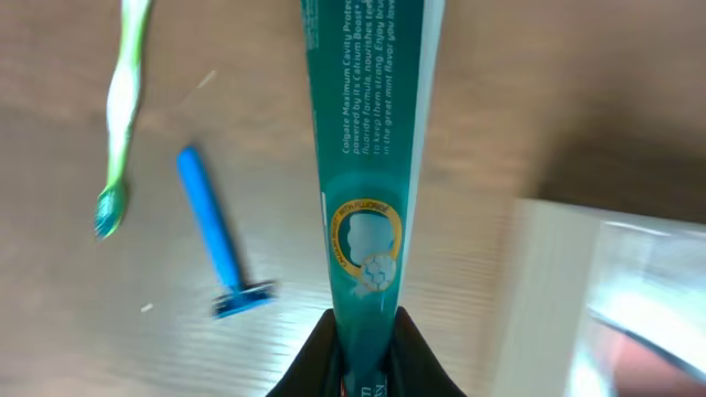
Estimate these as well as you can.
Prompt: Can you tell how far the spot at x=686, y=258 is from the camera, in inches? Format: JSON
Response: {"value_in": 11.7}

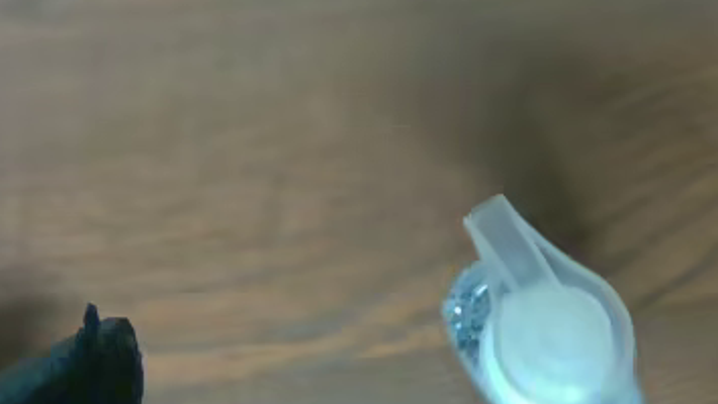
Prompt: Can you tell how far the spot at x=536, y=152 is from the camera, in inches? Format: JSON
Response: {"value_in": 13.6}

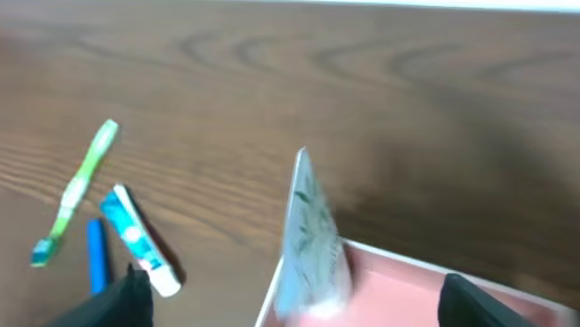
Prompt: Can you tell how far the spot at x=498, y=133 is from the camera, in inches? Format: JSON
Response: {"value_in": 15.3}

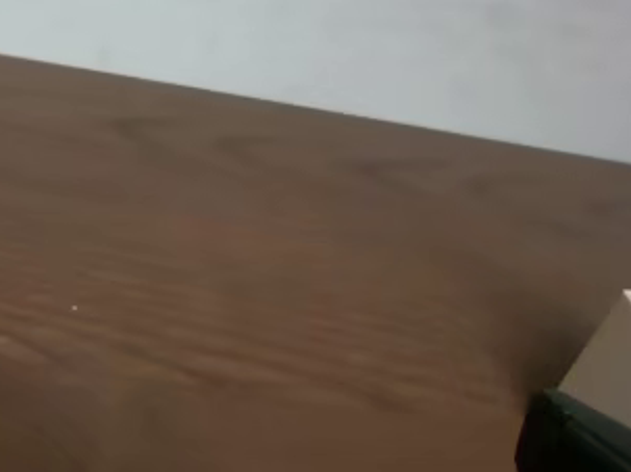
Prompt: Can you tell how far the spot at x=223, y=379 is from the camera, in inches? Format: JSON
Response: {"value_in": 13.0}

